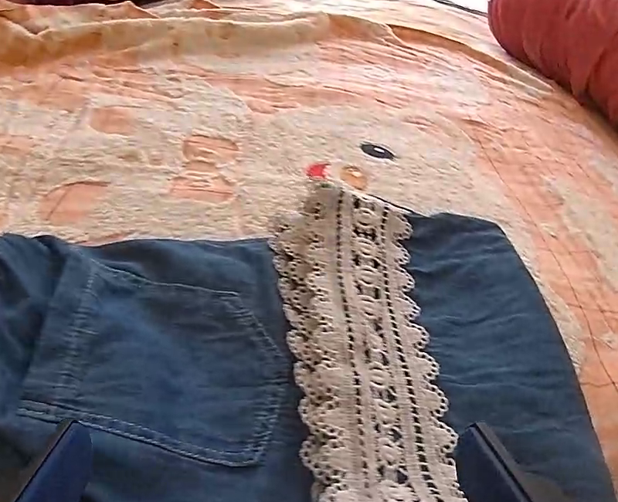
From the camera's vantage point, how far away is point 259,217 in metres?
0.325

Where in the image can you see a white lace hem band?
(371, 378)

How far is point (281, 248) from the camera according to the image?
0.893 ft

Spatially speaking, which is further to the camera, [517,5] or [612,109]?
[517,5]

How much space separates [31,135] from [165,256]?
0.226 meters

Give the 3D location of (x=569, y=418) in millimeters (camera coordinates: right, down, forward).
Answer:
(146, 88, 222)

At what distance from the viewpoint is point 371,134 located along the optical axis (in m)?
0.458

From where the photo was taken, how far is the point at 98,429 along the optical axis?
5.86 inches

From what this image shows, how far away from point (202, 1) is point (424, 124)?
412 millimetres

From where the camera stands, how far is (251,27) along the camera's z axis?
586 millimetres

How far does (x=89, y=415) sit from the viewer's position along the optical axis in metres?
0.153

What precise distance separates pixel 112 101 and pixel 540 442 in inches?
17.71

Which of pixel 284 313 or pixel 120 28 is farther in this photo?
pixel 120 28

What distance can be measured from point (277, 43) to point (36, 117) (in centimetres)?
33.9

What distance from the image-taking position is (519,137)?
0.555m

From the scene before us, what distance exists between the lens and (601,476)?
19.9cm

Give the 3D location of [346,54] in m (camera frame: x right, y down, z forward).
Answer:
(0.056, -0.278, 0.630)

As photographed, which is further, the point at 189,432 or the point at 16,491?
the point at 189,432
